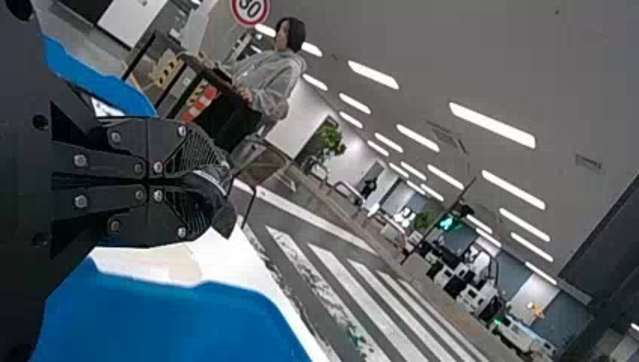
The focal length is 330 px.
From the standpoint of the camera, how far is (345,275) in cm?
389.4

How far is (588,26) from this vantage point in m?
2.158

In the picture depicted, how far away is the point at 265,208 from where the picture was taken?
4.100 m

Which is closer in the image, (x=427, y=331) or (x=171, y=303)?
(x=171, y=303)

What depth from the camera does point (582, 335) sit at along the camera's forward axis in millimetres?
1078

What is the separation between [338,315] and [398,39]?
10.794 ft

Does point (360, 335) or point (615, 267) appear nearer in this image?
point (615, 267)

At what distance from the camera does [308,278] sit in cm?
298.7

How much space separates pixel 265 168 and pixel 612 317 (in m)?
2.266

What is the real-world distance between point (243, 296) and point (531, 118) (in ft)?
13.387

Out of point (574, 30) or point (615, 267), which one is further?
point (574, 30)

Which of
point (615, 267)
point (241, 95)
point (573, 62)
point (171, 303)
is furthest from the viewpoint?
point (573, 62)

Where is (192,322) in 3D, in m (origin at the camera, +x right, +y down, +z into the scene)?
(-0.107, 0.115, 0.262)

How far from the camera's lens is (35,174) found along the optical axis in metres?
0.090

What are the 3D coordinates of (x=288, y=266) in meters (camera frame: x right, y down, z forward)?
(-0.322, 0.776, 2.929)

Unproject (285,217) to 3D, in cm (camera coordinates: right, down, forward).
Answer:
(-52.3, 51.5, 439.7)

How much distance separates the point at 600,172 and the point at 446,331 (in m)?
2.969

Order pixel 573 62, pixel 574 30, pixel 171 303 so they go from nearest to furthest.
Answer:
pixel 171 303 → pixel 574 30 → pixel 573 62

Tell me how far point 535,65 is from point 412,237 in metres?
4.453

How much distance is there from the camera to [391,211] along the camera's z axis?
670.8 centimetres

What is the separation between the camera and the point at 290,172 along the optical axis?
639.4cm

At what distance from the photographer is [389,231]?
21.856 ft

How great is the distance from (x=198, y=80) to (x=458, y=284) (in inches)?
261.04
